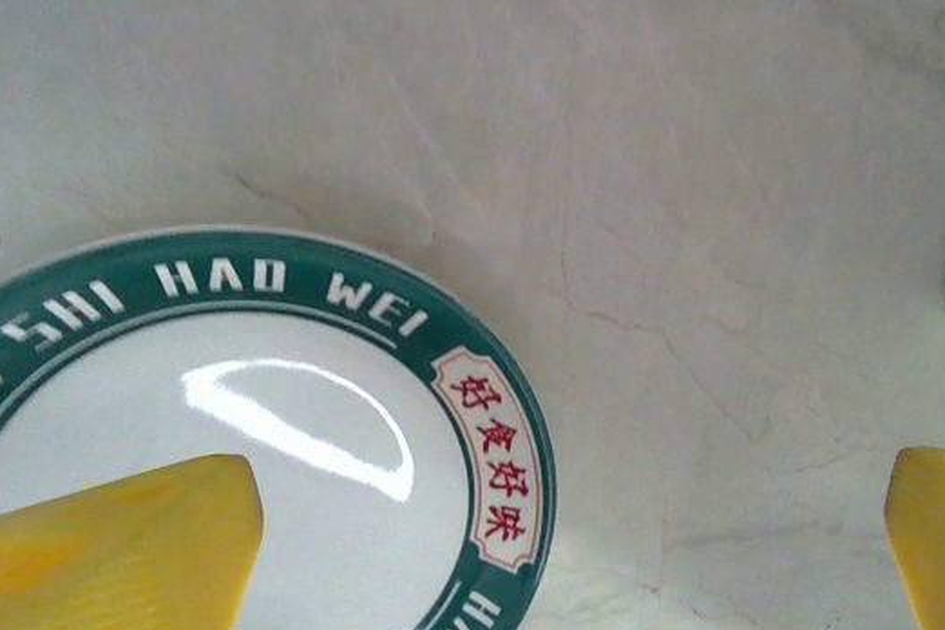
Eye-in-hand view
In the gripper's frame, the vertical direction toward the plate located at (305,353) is down.
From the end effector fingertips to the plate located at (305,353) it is 125 mm.
